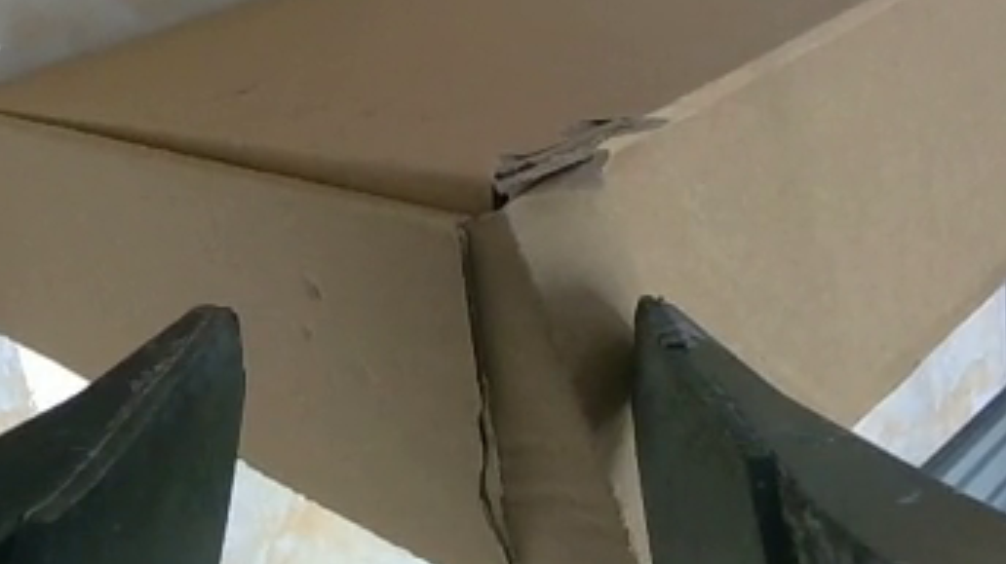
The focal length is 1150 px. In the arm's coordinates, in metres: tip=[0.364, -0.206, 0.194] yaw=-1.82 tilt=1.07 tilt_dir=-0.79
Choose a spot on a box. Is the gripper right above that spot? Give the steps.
Box: pixel (802, 112)
Where the gripper would land: (392, 327)
Gap right in the image ≈ 0.071 m
Gap up in the image ≈ 0.030 m
Image right, in the arm's axes = (cos(yaw), sin(yaw)) = (cos(-1.82), sin(-1.82)) = (-0.247, -0.969)
Image up, in the arm's axes = (-sin(yaw), cos(yaw)) = (0.969, -0.247)
Move = gap right × image right + gap up × image up = 0.071 × (-0.247, -0.969) + 0.030 × (0.969, -0.247) = (0.012, -0.076) m
Target = tip + move = (0.364, -0.206) + (0.012, -0.076) = (0.376, -0.282) m
Length of the move = √(0.012² + (-0.076)²) = 0.077 m
Lined up (within 0.02 m)? 0.077 ≥ 0.02, so no
